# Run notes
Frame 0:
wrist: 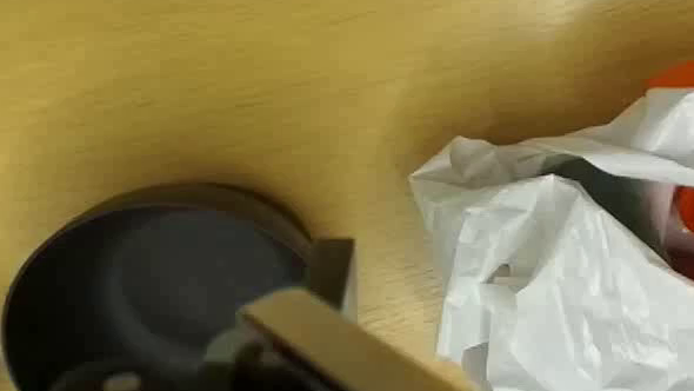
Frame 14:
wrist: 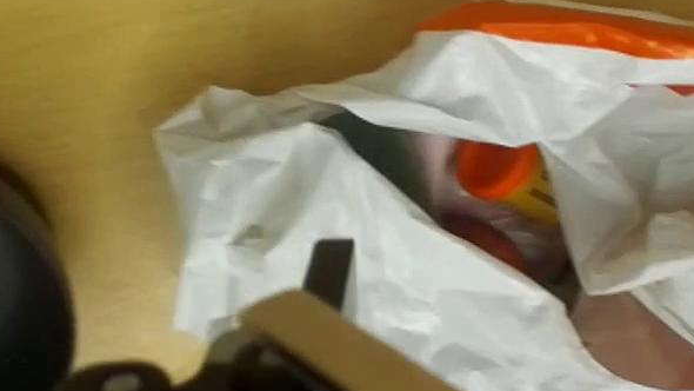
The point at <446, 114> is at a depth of 0.33 m.
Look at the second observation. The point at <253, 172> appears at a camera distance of 0.35 m.
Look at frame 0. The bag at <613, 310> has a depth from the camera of 0.37 m.
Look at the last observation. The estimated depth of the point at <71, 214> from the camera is 0.44 m.
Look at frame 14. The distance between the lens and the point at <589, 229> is 0.36 m.
